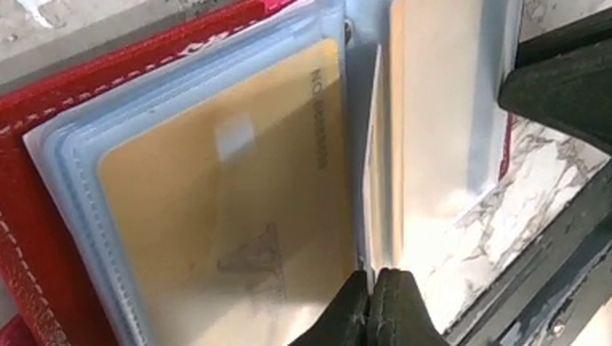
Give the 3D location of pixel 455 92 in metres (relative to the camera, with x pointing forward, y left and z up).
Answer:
(0.185, -0.041, 0.022)

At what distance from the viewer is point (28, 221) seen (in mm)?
119

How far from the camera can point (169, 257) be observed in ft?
0.443

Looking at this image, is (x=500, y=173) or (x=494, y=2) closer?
(x=494, y=2)

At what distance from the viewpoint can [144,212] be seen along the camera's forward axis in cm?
12.7

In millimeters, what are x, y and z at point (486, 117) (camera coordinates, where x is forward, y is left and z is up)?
(201, -54, 16)

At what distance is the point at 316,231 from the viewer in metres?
0.165

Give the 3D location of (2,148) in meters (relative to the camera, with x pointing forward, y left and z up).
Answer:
(0.112, 0.045, 0.004)

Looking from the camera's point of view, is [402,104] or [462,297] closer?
[402,104]

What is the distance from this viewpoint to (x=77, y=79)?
0.388ft

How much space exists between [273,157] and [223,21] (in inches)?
1.15

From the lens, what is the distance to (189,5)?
13.3 centimetres

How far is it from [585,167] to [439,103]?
16.2 centimetres

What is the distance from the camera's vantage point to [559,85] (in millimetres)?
190

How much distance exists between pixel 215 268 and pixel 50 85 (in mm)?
49

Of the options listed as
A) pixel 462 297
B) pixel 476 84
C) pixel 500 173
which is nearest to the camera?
pixel 476 84

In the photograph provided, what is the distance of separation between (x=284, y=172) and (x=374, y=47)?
0.111 feet

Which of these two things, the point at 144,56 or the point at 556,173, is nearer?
the point at 144,56

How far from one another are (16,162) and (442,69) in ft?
0.339

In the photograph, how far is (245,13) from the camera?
0.136 metres

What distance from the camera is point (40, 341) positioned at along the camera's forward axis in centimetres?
12.9

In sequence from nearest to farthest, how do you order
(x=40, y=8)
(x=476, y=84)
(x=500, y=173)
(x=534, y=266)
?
(x=40, y=8), (x=476, y=84), (x=500, y=173), (x=534, y=266)

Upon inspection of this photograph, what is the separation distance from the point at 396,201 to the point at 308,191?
35 mm
